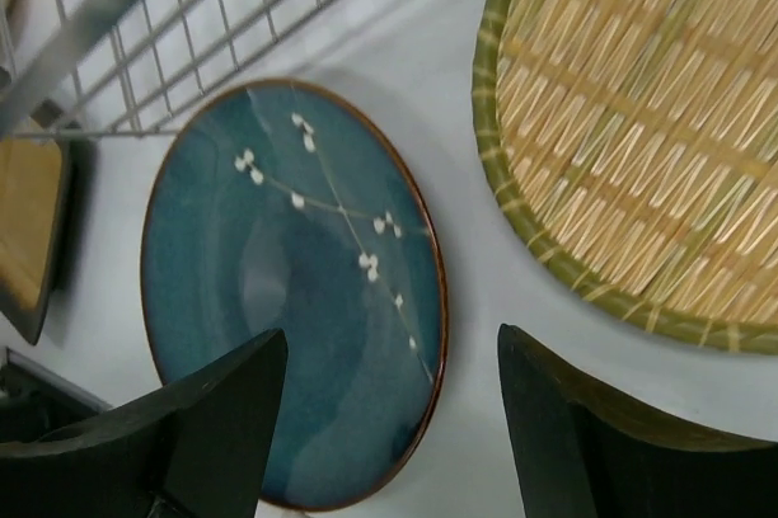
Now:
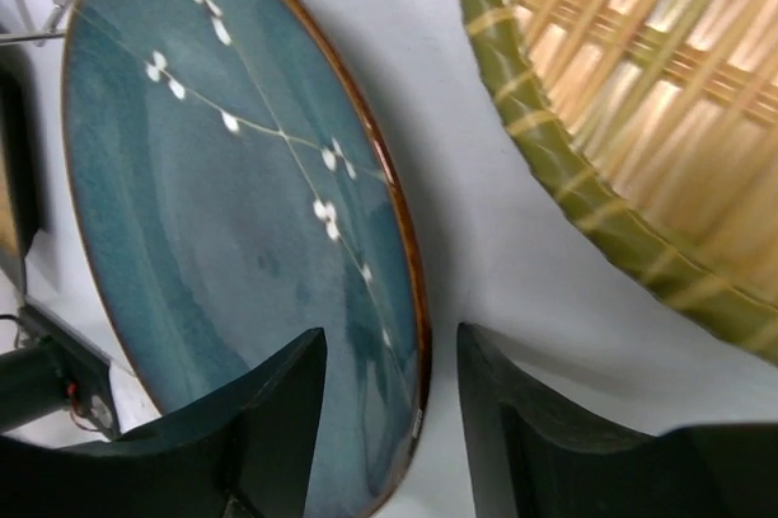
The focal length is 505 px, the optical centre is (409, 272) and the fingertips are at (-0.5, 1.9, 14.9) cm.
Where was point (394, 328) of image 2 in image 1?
[420, 340]
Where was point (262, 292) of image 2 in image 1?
[300, 325]
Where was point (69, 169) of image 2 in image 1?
[145, 228]
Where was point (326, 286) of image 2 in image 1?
[360, 315]
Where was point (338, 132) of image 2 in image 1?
[392, 207]
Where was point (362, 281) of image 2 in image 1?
[394, 307]
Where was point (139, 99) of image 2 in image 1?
[222, 181]
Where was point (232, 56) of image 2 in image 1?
[312, 158]
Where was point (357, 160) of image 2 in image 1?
[405, 224]
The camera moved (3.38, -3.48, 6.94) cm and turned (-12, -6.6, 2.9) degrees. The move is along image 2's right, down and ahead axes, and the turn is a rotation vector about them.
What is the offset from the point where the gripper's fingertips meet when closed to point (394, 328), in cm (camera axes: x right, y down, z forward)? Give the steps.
Match in image 1: (420, 340)
Lens distortion: small
With the camera's turn undone = (420, 340) rotated by (12, 6.6, -2.9) degrees = (479, 232)
Disparity in y = 232 - 328 = -96 px
Pixels from centre = 232 - 272 = -40 px
Depth = (focal length · move down - pixels from centre · move ahead) / disparity = (505 · (-3.48) - (-40) · 6.94) / (-96) = (-1757.4 - (-277.6)) / (-96) = -1479.8 / (-96) = 15.4 cm
Right of the camera = (x - centre x) · depth / focal length = (394 - 409) · 15.4 / 505 = -0.5 cm
Down from the camera = (y - centre y) · depth / focal length = (328 - 272) · 15.4 / 505 = 1.7 cm
Offset = (right, down, depth) - fingertips = (-0.5, 1.7, 15.4) - (-0.5, 1.9, 14.9) = (0.0, -0.2, 0.5) cm
Between the fingers? yes
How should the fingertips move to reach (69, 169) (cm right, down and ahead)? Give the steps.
Match in image 1: (145, 228)
Lens distortion: small
With the camera's turn undone = (145, 228) rotated by (12, 6.6, -2.9) degrees = (203, 135)
Disparity in x = 203 - 69 = 134 px
Pixels from centre = 203 - 409 = -206 px
Depth = (focal length · move right - pixels from centre · move ahead) / disparity = (505 · 3.38 - (-206) · 6.94) / 134 = (1706.9 - (-1429.64)) / 134 = 3136.54 / 134 = 23.4 cm
Right of the camera ≈ -16.0 cm
Down from the camera ≈ -4.9 cm
Offset = (right, down, depth) - fingertips = (-16.0, -4.9, 23.4) - (-0.5, 1.9, 14.9) = (-15.5, -6.8, 8.5) cm
Between the fingers? no
